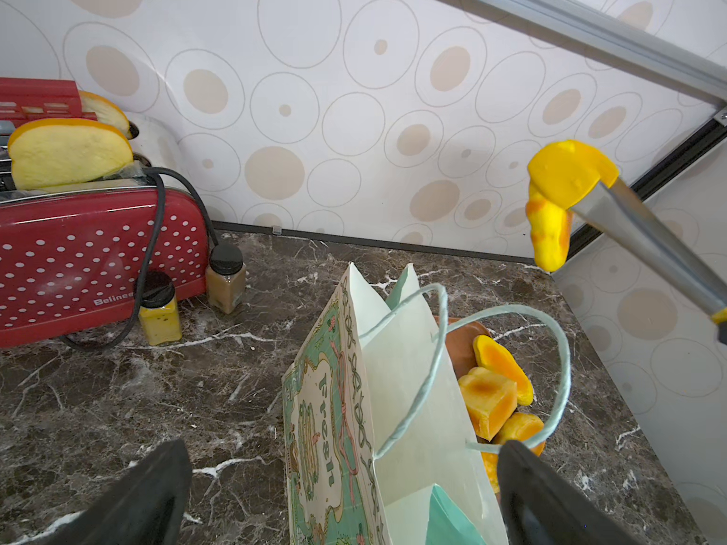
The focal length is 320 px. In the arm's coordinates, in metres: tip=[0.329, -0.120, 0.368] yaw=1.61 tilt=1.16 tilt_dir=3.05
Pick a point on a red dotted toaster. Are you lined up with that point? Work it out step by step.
Red dotted toaster: pixel (36, 259)
Going straight down, the gripper lands at: (244, 524)
Offset right in the picture ≈ -0.249 m
Offset up in the picture ≈ 0.190 m
Picture right, in the arm's axes = (cos(yaw), sin(yaw)) = (cos(1.61), sin(1.61)) = (-0.039, 0.999)
Picture up, in the arm's axes = (-sin(yaw), cos(yaw)) = (-0.999, -0.039)
Move = offset right · picture right + offset up · picture up = -0.249 · (-0.039, 0.999) + 0.190 · (-0.999, -0.039) = (-0.180, -0.256) m
Target = tip + move = (0.329, -0.120) + (-0.180, -0.256) = (0.149, -0.376) m
Distance to move = √((-0.180)² + (-0.256)²) = 0.313 m
Lined up (within 0.02 m)? 0.313 ≥ 0.02, so no
